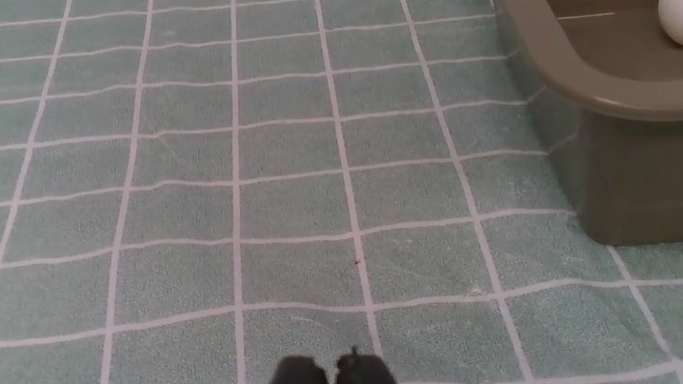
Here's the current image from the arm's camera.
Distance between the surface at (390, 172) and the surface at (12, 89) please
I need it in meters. About 0.201 m apart.
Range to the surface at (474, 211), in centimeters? Roughly 34.7 cm from the viewpoint.
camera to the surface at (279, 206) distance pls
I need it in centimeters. It's roughly 35.4 cm from the lens.
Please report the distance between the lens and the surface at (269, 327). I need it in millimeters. Roughly 302 mm.
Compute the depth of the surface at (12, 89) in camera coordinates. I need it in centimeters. About 42.9 cm from the camera.
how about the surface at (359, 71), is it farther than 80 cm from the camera No.
